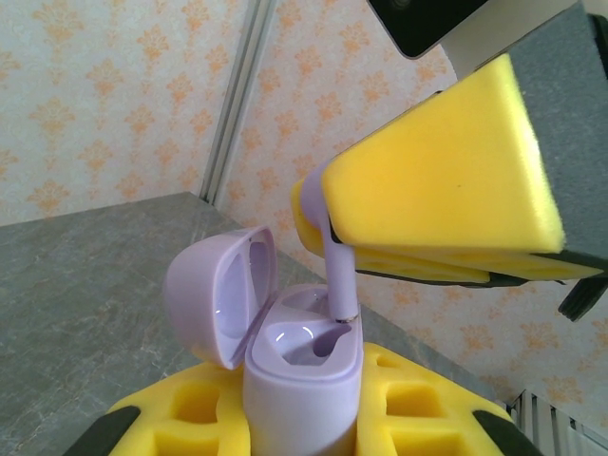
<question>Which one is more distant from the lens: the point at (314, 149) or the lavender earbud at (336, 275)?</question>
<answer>The point at (314, 149).</answer>
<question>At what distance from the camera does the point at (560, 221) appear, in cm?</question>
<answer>6.1 cm.</answer>
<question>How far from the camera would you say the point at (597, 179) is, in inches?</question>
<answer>2.6 in.</answer>
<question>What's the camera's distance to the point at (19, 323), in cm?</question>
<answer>40.4 cm.</answer>
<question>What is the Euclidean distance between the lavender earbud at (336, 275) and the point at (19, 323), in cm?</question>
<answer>46.6 cm.</answer>
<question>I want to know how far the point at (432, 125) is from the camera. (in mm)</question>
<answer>64 mm.</answer>
